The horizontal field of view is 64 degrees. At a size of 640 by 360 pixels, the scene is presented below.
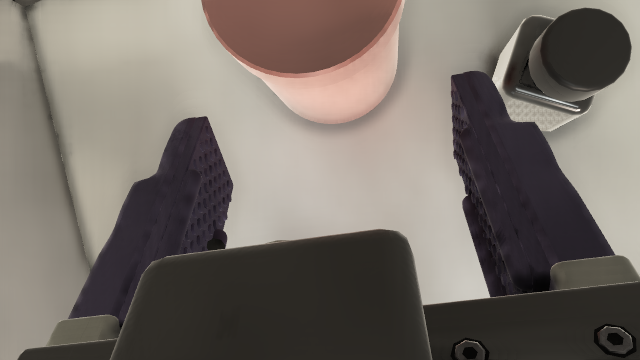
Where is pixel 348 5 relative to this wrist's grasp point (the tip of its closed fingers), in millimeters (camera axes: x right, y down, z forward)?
(4, -34, -18)

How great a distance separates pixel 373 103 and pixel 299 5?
0.246 feet

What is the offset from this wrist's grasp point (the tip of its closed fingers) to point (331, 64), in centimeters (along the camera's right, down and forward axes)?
(-0.1, -1.7, -1.9)

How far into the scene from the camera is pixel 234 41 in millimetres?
143

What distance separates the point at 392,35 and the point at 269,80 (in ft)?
0.126

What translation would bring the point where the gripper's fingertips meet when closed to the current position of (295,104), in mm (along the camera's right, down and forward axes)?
(-13, -14, 33)

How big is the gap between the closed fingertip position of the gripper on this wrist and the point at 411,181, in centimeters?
6.7

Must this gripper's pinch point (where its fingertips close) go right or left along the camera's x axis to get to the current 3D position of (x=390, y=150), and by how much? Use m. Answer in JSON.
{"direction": "right", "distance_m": 0.026}

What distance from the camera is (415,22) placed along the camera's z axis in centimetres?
21.8

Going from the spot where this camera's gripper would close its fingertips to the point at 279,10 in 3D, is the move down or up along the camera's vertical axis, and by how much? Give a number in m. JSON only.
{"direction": "up", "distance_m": 0.033}

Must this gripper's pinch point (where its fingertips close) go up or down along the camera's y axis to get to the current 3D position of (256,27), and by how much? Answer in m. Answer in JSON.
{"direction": "up", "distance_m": 0.028}

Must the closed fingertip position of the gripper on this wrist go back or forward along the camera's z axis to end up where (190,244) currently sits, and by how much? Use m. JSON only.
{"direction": "back", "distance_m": 0.030}

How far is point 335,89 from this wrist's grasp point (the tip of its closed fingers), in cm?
1.6

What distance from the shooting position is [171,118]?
0.230 meters

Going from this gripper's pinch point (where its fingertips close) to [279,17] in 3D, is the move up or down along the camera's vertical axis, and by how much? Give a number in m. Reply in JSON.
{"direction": "up", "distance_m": 0.031}

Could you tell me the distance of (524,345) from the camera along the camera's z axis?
0.215ft

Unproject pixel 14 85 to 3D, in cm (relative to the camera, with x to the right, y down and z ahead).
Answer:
(-13.2, -4.1, 21.9)

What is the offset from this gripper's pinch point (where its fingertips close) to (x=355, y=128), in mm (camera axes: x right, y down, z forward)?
(11, -8, 61)

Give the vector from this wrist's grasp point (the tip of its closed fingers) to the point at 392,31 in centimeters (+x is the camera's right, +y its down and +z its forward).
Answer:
(1.7, -2.8, -1.2)

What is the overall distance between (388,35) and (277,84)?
3.6cm
